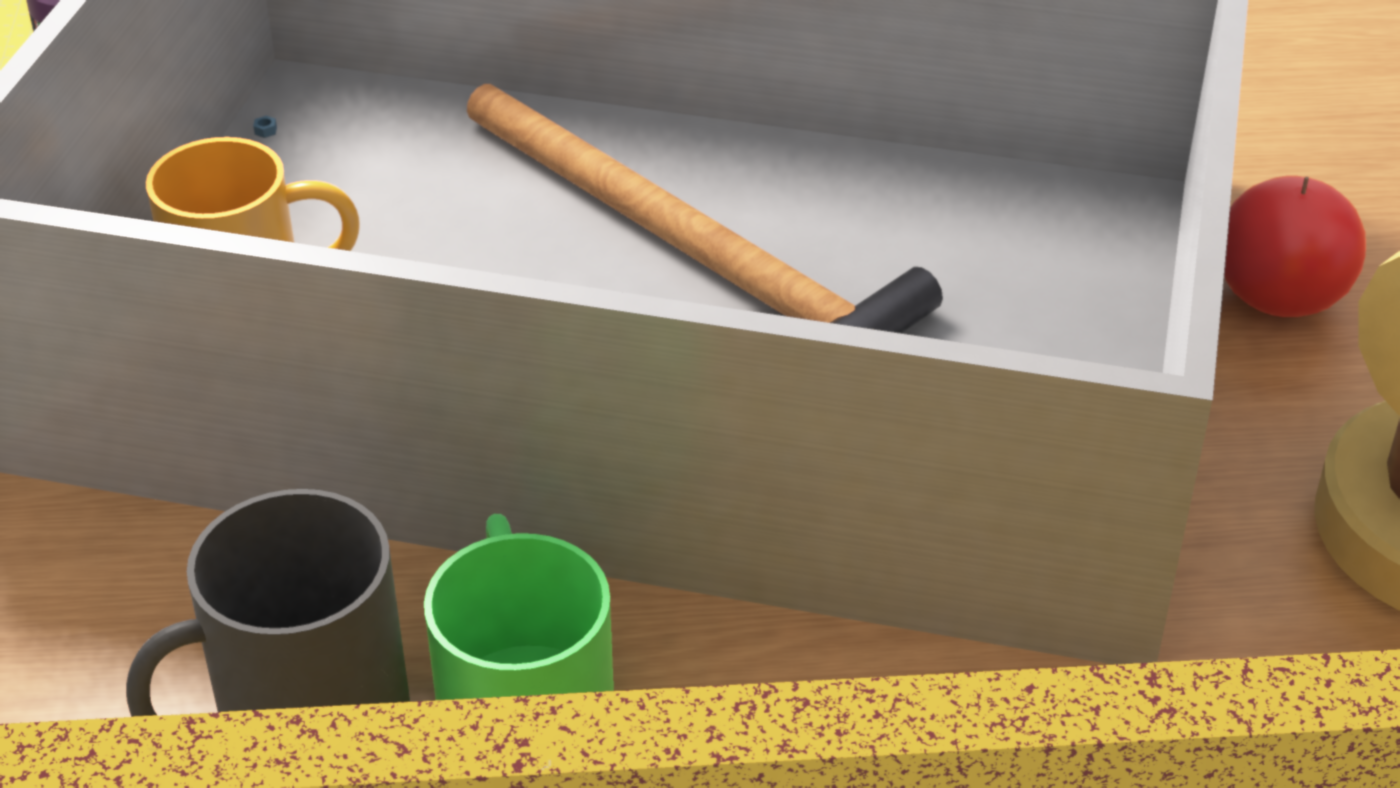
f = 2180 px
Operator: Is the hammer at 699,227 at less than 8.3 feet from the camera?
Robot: yes
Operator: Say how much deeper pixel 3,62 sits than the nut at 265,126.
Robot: around 4 feet
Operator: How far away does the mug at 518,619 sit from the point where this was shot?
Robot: around 3 feet
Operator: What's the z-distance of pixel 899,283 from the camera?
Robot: around 4 feet
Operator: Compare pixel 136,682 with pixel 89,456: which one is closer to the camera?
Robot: pixel 136,682
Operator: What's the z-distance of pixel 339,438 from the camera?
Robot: around 3 feet
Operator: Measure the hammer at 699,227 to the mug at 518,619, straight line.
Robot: around 1 foot
